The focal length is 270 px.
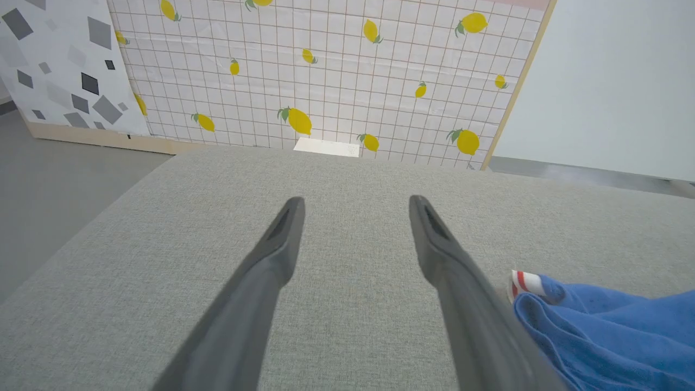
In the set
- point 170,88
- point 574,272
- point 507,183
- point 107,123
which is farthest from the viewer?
point 107,123

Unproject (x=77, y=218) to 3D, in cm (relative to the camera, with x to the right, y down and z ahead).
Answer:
(-80.4, 10.0, 75.9)

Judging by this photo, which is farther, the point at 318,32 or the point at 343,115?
the point at 343,115

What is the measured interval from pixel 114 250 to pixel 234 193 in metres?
0.130

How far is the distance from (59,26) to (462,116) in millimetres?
1332

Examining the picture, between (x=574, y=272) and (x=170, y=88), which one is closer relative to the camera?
(x=574, y=272)

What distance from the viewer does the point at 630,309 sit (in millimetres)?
203

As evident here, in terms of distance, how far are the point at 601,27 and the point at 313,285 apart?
1.245 metres

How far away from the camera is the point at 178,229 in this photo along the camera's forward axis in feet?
0.909

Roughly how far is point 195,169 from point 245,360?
0.382 m

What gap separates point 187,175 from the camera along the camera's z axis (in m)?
0.370

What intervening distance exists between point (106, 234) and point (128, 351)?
149mm

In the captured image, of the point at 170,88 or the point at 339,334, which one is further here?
the point at 170,88

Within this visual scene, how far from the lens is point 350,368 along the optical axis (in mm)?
181

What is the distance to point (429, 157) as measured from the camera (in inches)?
37.98

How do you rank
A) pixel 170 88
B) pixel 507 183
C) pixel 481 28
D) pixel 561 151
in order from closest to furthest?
pixel 507 183
pixel 481 28
pixel 170 88
pixel 561 151

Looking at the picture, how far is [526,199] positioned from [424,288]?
0.805ft

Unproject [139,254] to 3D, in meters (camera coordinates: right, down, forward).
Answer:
(-0.198, 0.067, 0.247)

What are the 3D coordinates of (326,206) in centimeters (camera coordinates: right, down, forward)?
(-2.4, 2.5, 31.8)

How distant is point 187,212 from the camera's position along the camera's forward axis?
11.78 inches

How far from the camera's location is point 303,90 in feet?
2.828

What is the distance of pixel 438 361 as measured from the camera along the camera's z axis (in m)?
0.188

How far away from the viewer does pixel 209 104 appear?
913 millimetres
